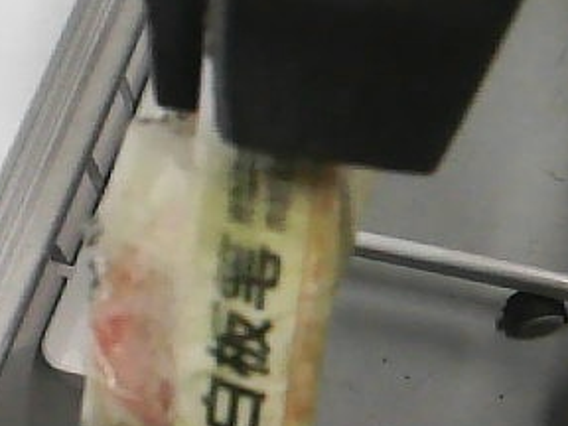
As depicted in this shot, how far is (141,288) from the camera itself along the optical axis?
0.111 metres

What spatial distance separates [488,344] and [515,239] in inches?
5.58

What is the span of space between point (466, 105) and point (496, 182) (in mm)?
1158

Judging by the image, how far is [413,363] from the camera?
3.673 feet

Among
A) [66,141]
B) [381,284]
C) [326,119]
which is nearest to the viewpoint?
[326,119]

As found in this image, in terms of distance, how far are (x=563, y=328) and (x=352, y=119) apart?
108.8cm

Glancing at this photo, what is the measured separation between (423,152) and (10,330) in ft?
0.542

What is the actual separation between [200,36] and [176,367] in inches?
1.44

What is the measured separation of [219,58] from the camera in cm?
9.4

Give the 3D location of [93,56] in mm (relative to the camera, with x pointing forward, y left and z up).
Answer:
(262, 52, 42)

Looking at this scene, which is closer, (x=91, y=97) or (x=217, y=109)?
(x=217, y=109)

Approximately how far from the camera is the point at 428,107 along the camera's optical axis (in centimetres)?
9.7

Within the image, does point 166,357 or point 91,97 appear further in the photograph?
point 91,97

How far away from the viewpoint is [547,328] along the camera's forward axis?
1.109 m

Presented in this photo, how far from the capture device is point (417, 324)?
3.745ft

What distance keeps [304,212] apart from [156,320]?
2.2 centimetres

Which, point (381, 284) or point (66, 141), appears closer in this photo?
point (66, 141)

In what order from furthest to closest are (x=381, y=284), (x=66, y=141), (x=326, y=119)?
(x=381, y=284) > (x=66, y=141) > (x=326, y=119)

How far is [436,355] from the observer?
1123 mm

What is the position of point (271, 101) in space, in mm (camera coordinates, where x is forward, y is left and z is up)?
(96, 1, 11)

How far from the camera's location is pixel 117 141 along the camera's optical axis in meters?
0.270

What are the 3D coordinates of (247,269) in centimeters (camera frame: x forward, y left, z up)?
(10.2, 0.4, -0.6)

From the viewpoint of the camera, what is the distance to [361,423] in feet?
3.582
